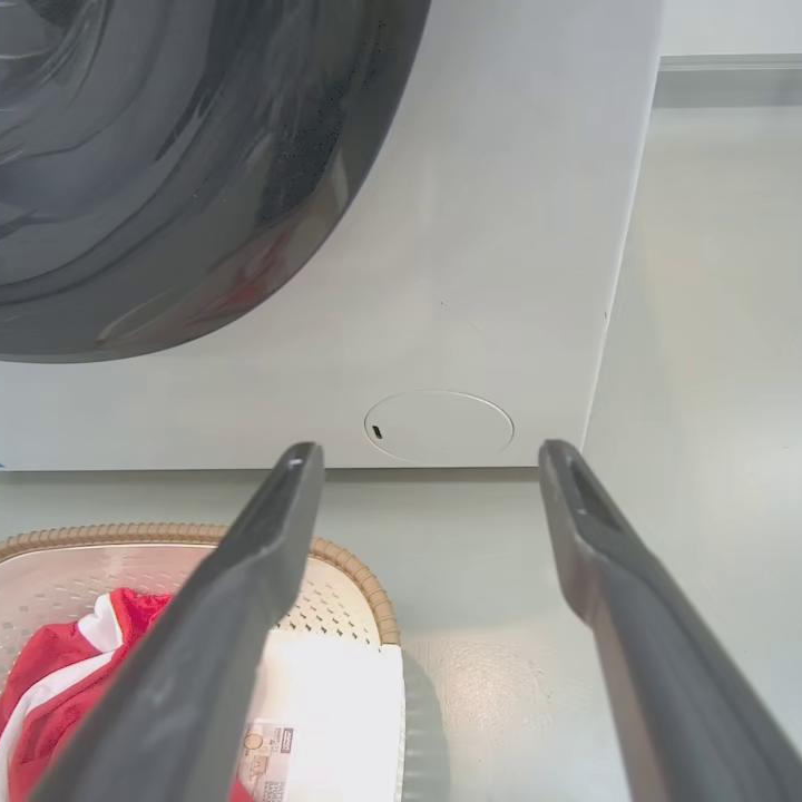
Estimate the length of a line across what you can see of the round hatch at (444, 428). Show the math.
Actual size ≈ 11.8 cm
Endpoints: (364, 428), (514, 428)
Size in the image = 514 - 364 = 150 px
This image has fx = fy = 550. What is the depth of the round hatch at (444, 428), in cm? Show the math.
Depth = focal length × actual size / size in the image = 550 × 11.8 / 150 = 43.3 cm
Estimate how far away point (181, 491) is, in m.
0.548
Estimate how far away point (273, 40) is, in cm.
19.5
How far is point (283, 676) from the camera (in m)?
0.414
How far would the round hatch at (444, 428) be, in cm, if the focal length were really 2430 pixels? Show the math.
Depth = focal length × actual size / size in the image = 2430 × 11.8 / 150 = 191.2 cm
